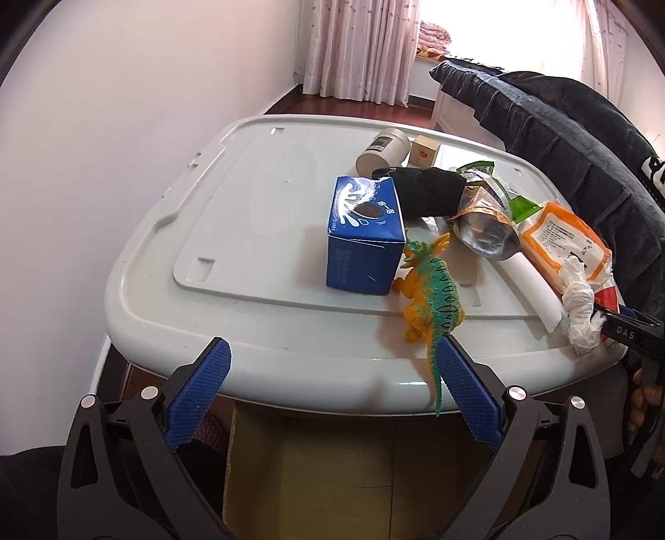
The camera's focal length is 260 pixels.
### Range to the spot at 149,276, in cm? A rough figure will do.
18 cm

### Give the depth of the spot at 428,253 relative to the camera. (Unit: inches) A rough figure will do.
6 in

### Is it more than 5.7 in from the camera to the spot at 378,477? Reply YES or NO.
YES

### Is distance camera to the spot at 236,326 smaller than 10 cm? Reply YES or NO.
NO

